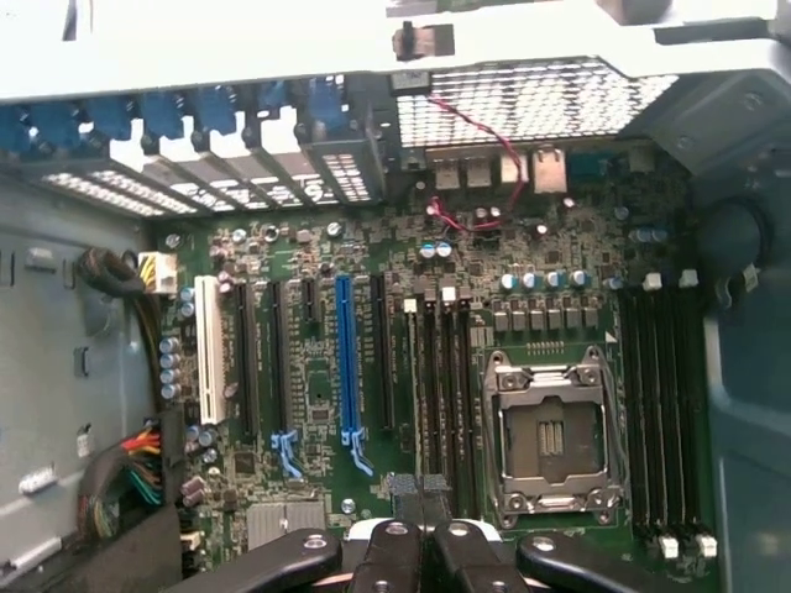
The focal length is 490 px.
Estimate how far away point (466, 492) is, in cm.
28.5
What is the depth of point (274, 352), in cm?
29.2
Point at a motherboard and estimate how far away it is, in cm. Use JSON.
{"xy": [359, 355], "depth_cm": 29.4}
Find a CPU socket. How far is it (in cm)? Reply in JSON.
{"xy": [548, 429], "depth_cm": 28.5}
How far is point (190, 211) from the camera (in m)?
0.287
